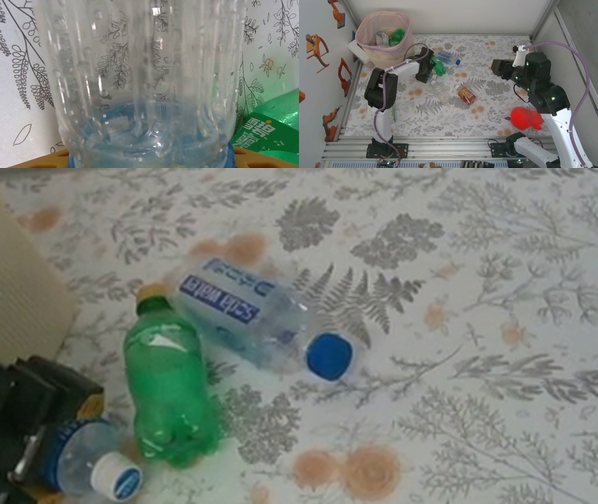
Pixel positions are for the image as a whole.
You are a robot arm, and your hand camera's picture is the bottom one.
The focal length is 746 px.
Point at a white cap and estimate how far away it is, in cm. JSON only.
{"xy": [123, 480], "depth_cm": 52.6}
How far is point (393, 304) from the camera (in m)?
0.58
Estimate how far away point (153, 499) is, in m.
0.55
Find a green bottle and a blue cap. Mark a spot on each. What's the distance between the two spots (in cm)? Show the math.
Green bottle: at (167, 386), depth ~ 54.2 cm
Blue cap: at (329, 357), depth ~ 52.5 cm
Offset across the image ~ 11.8 cm
Depth offset = 54.2 - 52.5 = 1.7 cm
Distance = sqrt(offset across the image**2 + depth offset**2) = sqrt(11.8**2 + 1.7**2) = 11.9 cm
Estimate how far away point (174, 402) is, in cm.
53.0
